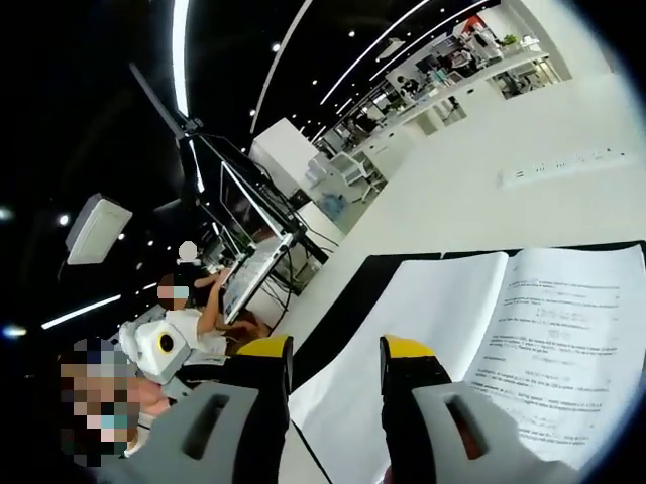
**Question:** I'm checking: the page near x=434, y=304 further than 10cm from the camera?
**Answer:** Yes

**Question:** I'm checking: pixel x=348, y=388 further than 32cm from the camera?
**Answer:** No

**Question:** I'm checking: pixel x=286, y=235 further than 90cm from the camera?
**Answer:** No

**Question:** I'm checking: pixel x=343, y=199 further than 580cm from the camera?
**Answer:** No

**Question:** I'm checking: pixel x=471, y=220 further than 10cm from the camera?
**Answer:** Yes

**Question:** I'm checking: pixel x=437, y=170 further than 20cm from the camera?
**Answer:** Yes

